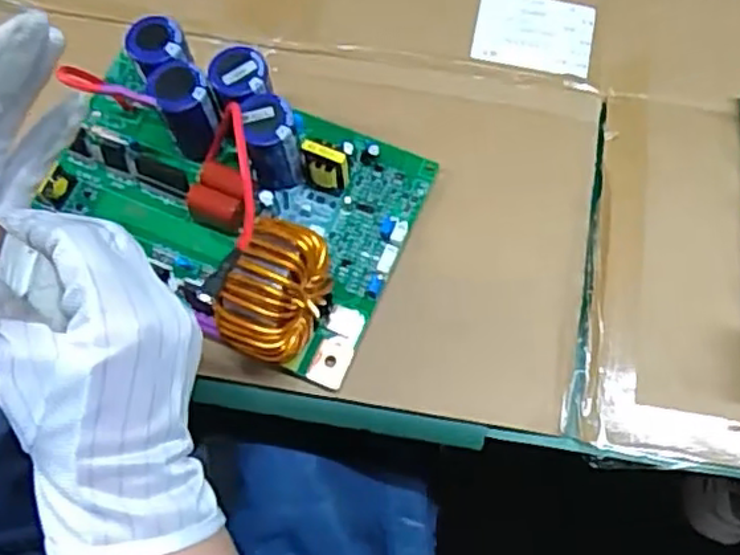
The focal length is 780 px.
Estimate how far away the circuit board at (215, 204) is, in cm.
38.8
